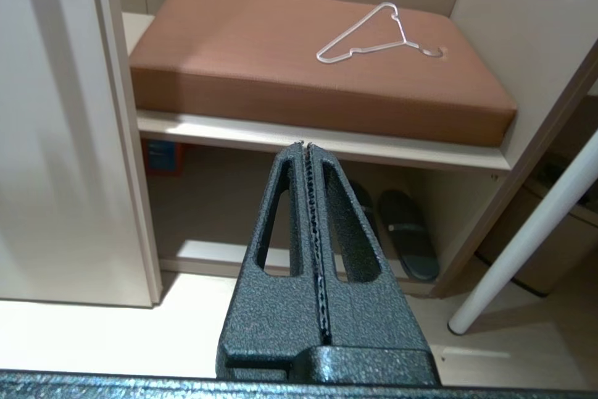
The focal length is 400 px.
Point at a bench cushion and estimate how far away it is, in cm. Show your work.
Pixel: (302, 58)
Endpoints: (137, 43), (500, 82)
Span in the image = √((500 − 137)² + (82 − 43)²) = 365 px
Physical span ≈ 66.3 cm
Distance = focal length × physical span / span in the image = 400 × 66.3 / 365 = 72.7 cm
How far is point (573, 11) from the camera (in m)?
0.58
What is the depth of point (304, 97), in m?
0.68
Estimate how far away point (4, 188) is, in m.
0.64
